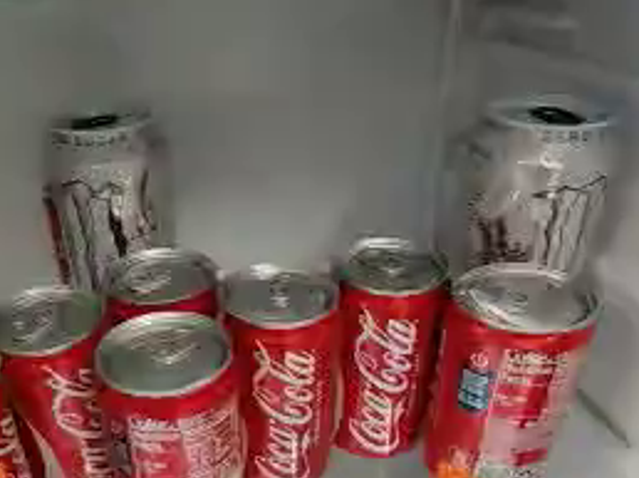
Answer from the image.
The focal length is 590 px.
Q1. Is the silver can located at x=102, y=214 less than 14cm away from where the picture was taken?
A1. no

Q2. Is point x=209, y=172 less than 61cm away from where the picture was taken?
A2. yes

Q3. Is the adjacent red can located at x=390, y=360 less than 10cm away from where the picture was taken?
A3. no

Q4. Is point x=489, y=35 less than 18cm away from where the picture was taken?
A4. no

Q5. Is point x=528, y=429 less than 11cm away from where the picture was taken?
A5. no

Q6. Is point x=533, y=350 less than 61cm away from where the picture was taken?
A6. yes

